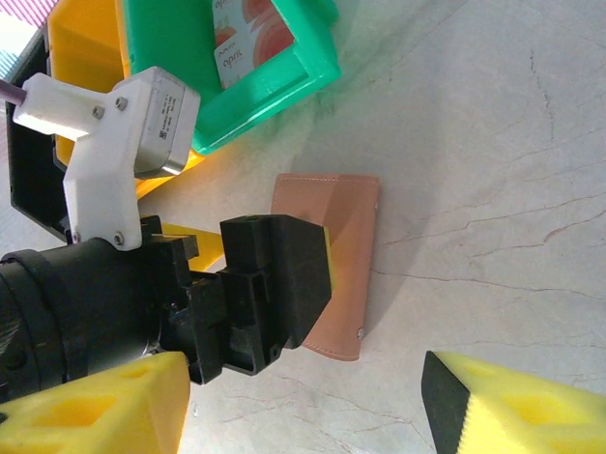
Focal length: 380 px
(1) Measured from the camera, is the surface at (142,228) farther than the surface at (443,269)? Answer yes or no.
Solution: No
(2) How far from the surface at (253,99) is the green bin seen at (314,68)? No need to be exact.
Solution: My estimate is 46 mm.
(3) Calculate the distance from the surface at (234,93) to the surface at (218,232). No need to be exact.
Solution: They're about 116 mm apart.
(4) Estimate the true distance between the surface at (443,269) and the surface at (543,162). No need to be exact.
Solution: Straight line: 69 mm.
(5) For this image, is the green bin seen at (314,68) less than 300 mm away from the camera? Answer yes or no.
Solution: Yes
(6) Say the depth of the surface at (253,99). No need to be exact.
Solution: I'd estimate 237 mm.
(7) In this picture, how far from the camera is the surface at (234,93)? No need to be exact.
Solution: I'd estimate 238 mm.
